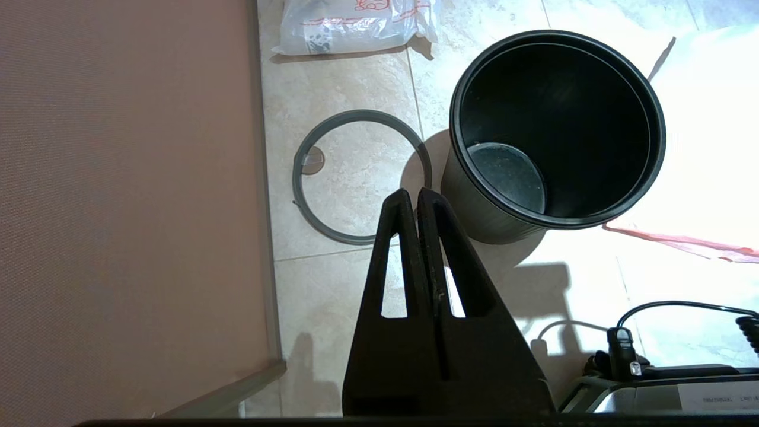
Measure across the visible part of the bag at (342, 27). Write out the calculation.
True size ~ 30.9 cm
Opposite edges: (280, 27), (436, 27)
Size in pixels = 436 - 280 = 156 px
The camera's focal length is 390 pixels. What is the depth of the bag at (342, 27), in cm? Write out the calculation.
Depth = focal length * true size / size in pixels = 390 * 30.9 / 156 = 77.2 cm
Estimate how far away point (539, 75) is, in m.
0.547
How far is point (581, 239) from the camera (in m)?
0.709
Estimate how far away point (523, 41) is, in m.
0.484
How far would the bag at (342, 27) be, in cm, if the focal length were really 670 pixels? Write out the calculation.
Depth = focal length * true size / size in pixels = 670 * 30.9 / 156 = 132.7 cm
